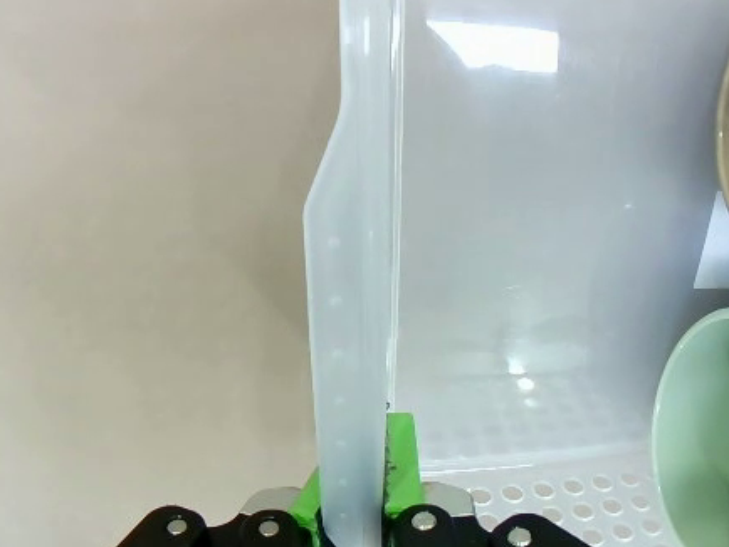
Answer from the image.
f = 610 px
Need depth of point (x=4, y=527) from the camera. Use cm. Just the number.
30
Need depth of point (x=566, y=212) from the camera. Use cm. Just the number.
20
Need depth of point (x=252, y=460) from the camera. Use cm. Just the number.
26
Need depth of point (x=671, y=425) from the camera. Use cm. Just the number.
20
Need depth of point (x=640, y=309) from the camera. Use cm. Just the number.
21
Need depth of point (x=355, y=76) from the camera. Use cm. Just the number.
9
